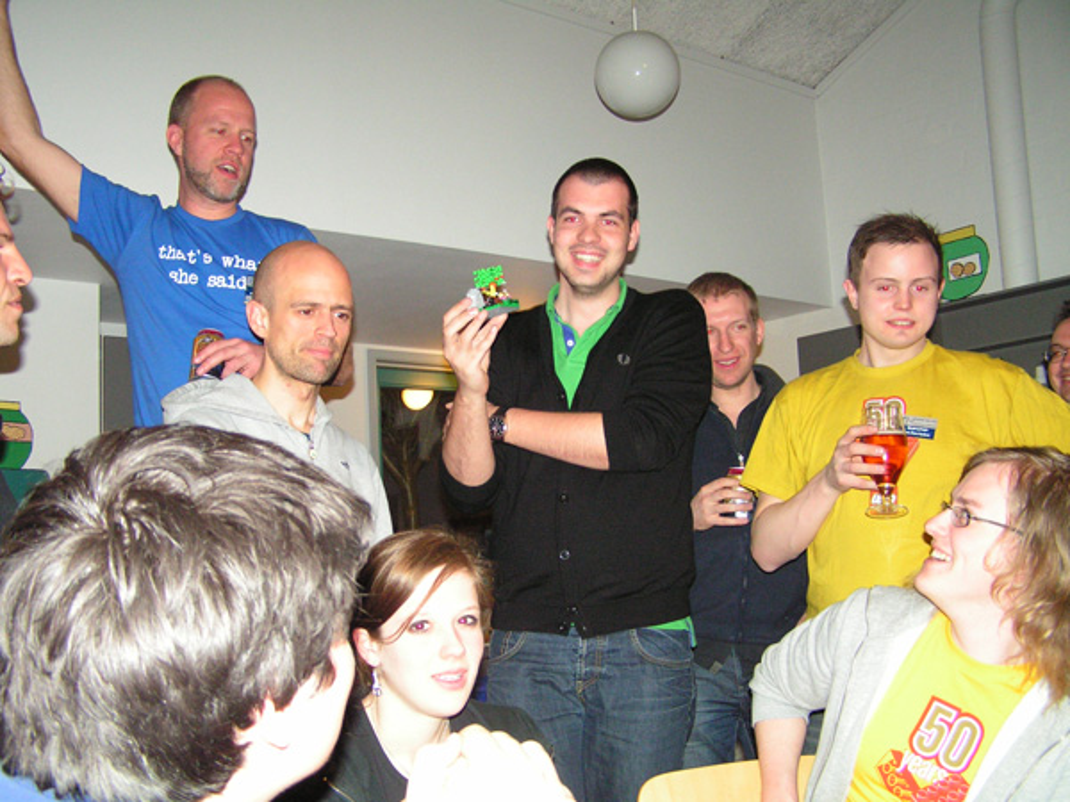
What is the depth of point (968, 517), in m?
1.629
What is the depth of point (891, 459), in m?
1.812
